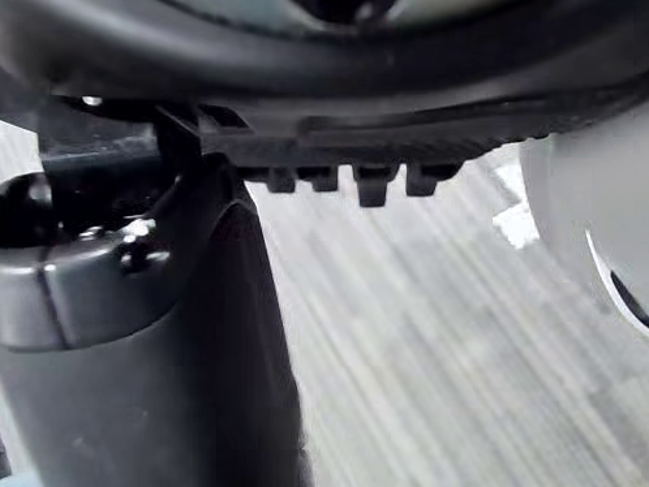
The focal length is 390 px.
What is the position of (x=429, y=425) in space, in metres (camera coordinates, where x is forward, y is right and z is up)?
(0.827, 0.211, -0.368)

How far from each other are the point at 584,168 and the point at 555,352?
0.688m

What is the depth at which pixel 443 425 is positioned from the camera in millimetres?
812

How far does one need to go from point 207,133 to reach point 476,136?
4.7 cm

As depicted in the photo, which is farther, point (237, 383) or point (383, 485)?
point (383, 485)

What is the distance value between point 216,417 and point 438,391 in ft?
2.689

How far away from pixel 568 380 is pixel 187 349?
2.572 feet

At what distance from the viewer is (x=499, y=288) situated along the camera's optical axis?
2.299 feet

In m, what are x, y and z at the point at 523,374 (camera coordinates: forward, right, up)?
(0.714, 0.346, -0.228)

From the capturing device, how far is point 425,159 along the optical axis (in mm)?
79

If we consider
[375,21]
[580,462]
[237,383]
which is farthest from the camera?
[580,462]

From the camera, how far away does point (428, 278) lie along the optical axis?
75.8 centimetres

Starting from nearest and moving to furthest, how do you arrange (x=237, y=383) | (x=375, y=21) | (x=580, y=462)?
(x=375, y=21)
(x=237, y=383)
(x=580, y=462)

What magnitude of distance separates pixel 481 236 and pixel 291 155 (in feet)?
2.232

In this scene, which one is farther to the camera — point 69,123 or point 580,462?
point 580,462

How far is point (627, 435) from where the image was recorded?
0.656 m

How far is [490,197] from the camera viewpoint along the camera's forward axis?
0.672m

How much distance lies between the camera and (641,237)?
3.80 inches

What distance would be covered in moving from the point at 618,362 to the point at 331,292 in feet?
1.650

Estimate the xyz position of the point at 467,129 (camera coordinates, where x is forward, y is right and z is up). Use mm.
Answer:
(67, 24, 19)

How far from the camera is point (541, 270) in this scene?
662 millimetres

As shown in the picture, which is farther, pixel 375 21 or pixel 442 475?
pixel 442 475

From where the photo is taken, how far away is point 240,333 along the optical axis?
6.6 centimetres
